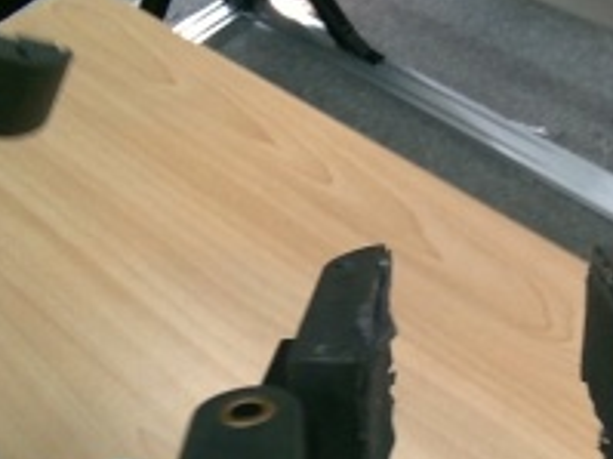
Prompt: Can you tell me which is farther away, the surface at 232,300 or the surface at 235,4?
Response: The surface at 235,4.

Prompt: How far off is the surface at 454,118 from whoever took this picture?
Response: 50.6 inches.

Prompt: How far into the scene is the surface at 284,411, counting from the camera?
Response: 2.7 inches.

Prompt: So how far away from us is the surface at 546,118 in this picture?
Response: 49.5 inches.

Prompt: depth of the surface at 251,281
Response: 14.7 inches.

